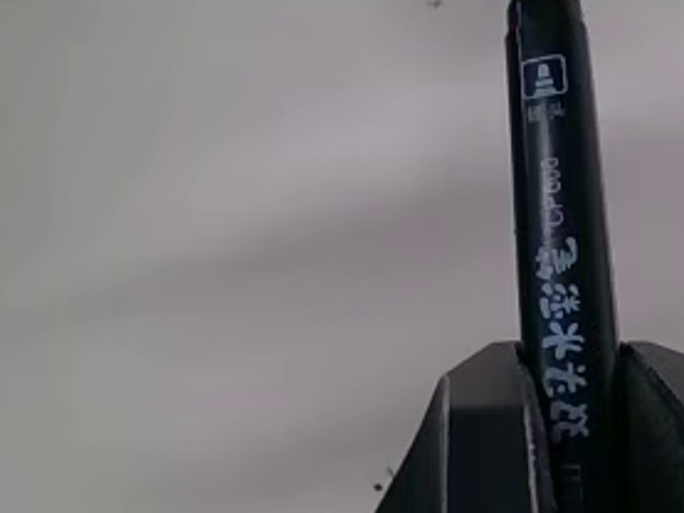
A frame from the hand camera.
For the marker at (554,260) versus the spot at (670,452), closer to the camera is the spot at (670,452).
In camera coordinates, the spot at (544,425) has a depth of 87 mm.
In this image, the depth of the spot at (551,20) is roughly 111 mm.
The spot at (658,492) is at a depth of 73 mm.
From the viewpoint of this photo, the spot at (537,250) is 97 mm away.
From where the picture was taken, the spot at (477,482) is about 68 mm away.
